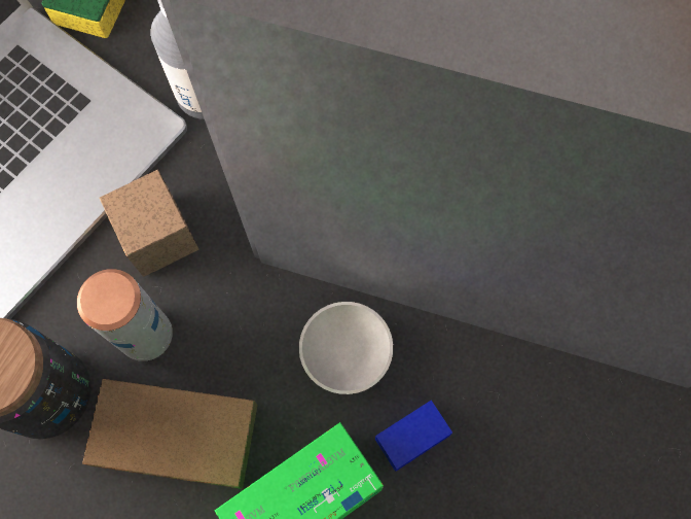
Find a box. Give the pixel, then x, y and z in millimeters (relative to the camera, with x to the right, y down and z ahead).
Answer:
(171, 434), at (-159, 159, 760)

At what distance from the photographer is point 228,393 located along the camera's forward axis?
79.9 cm

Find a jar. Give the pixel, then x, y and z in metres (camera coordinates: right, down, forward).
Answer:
(13, 379), at (-0.265, 0.096, 0.668)

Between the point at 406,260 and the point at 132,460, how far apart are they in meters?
0.308

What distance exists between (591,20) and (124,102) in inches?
23.23

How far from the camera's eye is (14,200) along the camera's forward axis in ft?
2.797

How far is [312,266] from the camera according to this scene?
79.7 cm

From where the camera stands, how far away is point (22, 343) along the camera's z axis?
67.7cm

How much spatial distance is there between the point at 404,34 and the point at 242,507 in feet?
1.425

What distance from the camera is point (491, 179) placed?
510mm

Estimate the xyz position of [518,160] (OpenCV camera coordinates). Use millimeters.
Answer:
(99, -57, 476)

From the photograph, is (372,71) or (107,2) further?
(107,2)

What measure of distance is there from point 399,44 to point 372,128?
84 mm

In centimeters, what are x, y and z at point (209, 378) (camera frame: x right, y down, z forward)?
(-13.1, 11.4, 80.4)

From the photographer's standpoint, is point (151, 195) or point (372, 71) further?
point (151, 195)

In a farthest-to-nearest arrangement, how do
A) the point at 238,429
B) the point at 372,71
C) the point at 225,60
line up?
1. the point at 238,429
2. the point at 225,60
3. the point at 372,71

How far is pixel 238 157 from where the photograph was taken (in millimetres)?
599

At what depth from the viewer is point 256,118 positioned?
1.741 ft

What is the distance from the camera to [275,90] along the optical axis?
0.487m
